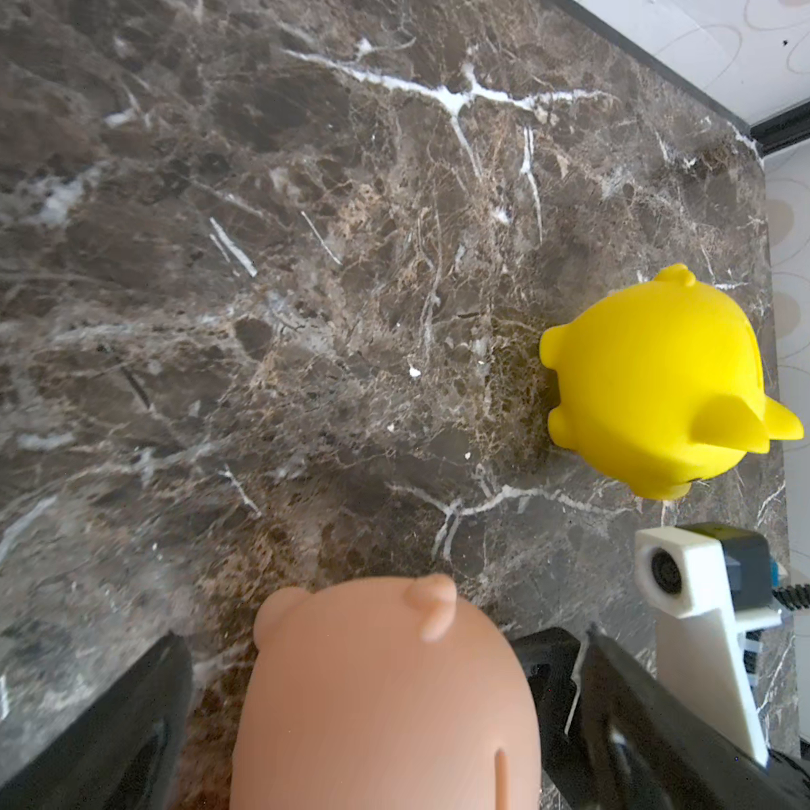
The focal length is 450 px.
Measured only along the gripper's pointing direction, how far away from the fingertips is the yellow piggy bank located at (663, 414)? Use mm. around 144 mm
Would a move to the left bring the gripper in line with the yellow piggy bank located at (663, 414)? nope
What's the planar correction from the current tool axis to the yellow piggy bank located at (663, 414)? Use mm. right 144 mm, down 22 mm
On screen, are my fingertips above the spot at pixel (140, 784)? yep
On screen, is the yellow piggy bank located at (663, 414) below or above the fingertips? above
